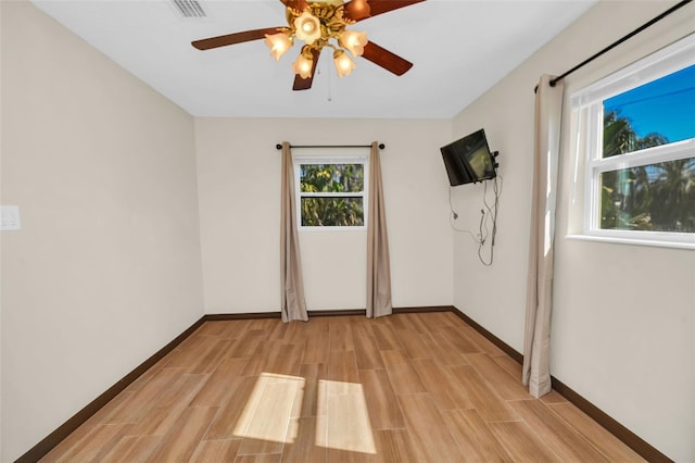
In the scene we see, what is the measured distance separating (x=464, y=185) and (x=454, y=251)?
0.89 meters

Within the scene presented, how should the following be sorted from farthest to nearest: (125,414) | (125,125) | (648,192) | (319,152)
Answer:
(319,152) > (125,125) > (125,414) > (648,192)

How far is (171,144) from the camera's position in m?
2.92

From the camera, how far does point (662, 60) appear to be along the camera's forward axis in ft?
4.48

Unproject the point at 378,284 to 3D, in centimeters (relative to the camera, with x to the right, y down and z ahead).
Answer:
(40, 68, 359)

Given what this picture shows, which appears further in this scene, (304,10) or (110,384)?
(110,384)

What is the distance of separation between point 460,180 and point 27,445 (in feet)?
12.1

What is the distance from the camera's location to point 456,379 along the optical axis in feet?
7.11

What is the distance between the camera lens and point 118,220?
7.16 ft

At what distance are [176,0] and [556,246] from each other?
2809 mm

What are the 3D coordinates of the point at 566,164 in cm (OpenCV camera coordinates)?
(145, -44, 185)

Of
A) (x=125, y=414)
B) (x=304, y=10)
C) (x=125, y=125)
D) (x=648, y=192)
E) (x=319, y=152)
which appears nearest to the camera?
(x=304, y=10)

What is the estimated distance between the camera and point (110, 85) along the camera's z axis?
2115mm

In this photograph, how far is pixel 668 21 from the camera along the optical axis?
1297 mm

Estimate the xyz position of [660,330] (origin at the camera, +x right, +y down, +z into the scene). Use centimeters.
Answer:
(153, 49, 137)

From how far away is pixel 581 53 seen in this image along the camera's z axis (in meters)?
1.77

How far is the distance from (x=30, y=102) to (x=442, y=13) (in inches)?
95.2

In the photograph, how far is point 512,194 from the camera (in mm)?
2502

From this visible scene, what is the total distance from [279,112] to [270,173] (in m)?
0.72

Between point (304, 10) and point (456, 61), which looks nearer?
point (304, 10)

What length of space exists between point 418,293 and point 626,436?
2270 mm

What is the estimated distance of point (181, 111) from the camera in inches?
124

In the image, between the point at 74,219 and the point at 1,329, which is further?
the point at 74,219
